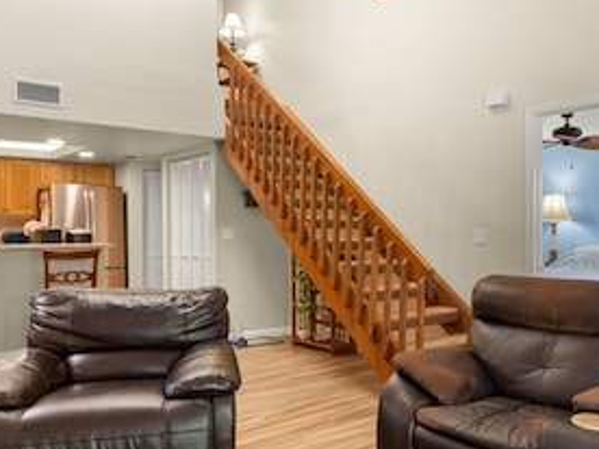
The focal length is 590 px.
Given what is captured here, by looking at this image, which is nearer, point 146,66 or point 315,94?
point 146,66

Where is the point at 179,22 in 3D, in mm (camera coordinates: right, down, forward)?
(-956, -1704, 5273)

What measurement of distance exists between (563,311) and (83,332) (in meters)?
2.39

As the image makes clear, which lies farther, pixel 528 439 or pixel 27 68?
pixel 27 68

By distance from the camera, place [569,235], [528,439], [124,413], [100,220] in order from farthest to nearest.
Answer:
[100,220], [569,235], [124,413], [528,439]

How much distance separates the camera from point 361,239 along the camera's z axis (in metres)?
4.47

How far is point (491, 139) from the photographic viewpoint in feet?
14.1

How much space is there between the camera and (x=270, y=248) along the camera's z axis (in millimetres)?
6644

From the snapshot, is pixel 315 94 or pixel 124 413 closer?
pixel 124 413

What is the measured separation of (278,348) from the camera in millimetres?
6043

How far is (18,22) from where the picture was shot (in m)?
4.61

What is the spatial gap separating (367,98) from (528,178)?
1.88m

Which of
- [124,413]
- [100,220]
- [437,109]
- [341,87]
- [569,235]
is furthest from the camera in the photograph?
[100,220]

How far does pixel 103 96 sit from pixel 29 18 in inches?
27.1

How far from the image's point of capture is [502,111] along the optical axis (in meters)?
4.21

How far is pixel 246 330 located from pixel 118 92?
2727 mm

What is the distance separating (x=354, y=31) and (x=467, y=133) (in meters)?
1.70

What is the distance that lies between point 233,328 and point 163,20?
9.91 feet

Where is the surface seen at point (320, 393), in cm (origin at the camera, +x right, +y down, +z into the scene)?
(19, 124, 436)

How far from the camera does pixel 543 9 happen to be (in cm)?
389

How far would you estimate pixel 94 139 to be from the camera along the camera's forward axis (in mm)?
5851

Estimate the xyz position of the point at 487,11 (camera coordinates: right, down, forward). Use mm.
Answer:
(1434, -1606, 4285)

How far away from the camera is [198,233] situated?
661 centimetres
